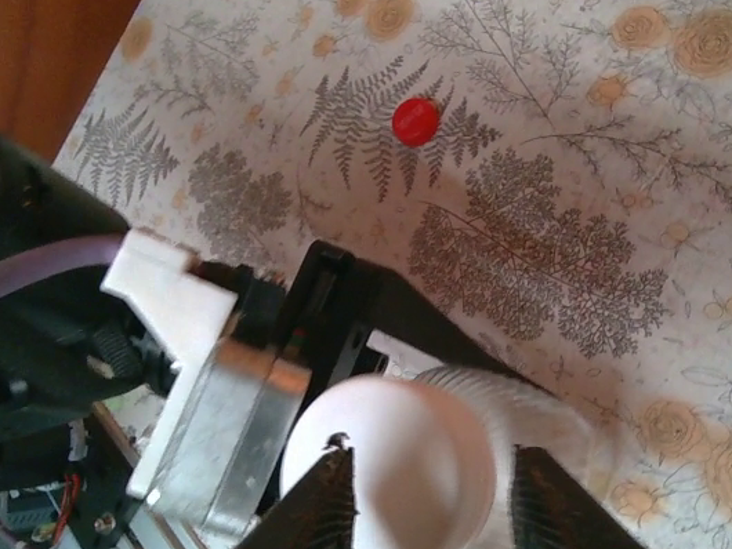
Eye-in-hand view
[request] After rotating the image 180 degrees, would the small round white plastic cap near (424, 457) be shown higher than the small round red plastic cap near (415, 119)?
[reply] yes
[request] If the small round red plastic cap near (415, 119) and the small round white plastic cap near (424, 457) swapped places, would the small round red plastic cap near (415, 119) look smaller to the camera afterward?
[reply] no
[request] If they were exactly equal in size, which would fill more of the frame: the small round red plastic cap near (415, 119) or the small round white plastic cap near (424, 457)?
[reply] the small round white plastic cap
